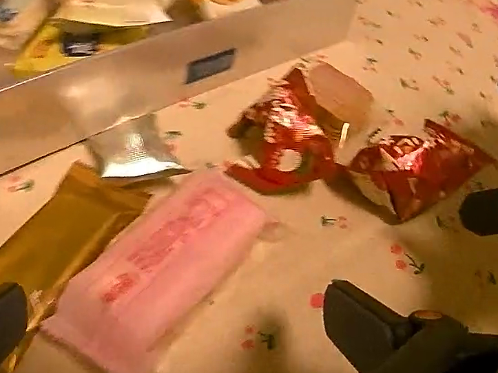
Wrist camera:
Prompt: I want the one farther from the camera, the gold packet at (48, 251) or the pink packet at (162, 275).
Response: Farther: the gold packet

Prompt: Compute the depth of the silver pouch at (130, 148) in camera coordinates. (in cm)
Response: 22.3 centimeters from the camera.

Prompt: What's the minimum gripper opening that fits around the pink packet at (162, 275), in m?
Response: It measures about 0.036 meters.

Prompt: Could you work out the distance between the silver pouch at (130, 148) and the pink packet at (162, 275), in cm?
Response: Looks like 7.3 centimeters.

